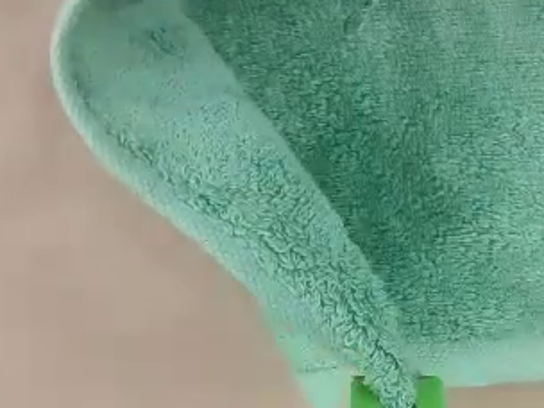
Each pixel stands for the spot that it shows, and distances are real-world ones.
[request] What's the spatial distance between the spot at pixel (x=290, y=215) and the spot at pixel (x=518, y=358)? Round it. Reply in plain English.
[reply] About 12 cm, straight-line.
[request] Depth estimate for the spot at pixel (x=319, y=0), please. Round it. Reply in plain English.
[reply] About 21 cm from the camera.
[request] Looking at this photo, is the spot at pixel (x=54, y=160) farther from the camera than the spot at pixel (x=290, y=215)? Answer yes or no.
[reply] yes
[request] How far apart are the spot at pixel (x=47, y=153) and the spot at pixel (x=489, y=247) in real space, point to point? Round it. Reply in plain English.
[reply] That's roughly 18 cm.
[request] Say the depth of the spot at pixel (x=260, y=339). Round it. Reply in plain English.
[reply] Roughly 25 cm.
